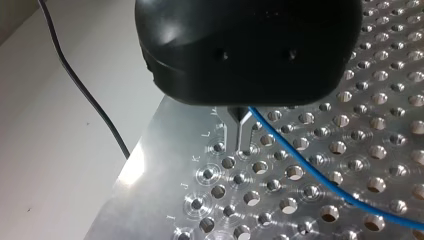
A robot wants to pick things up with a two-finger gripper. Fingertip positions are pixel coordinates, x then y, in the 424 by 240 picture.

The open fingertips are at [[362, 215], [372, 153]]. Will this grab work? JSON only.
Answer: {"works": false, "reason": "misses"}

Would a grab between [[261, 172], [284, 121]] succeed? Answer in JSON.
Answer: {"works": true}

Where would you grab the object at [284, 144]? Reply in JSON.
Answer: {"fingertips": [[240, 186], [308, 111]]}

